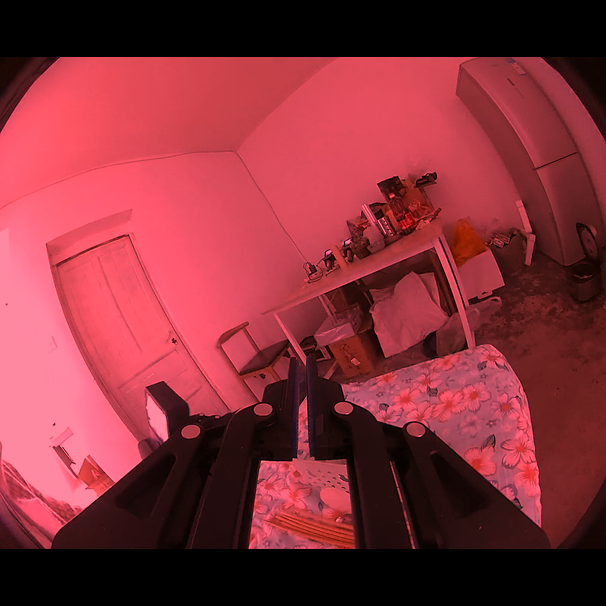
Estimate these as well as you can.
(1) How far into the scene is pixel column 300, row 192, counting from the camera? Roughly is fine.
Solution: ~2.5m
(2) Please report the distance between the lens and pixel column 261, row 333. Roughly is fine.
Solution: ~2.2m
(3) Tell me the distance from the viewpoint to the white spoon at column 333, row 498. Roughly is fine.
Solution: ~0.3m
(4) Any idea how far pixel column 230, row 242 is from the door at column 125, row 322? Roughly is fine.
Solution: ~1.3m
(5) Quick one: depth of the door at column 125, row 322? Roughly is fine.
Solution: ~1.5m
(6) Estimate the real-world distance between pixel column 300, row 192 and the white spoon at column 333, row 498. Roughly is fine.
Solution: ~2.8m
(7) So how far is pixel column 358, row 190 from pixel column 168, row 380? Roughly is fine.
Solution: ~2.5m
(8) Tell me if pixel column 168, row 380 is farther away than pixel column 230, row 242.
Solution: No
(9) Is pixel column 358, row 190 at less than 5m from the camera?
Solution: Yes
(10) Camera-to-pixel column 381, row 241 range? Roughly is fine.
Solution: ~1.3m
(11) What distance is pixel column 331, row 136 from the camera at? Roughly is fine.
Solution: ~2.0m
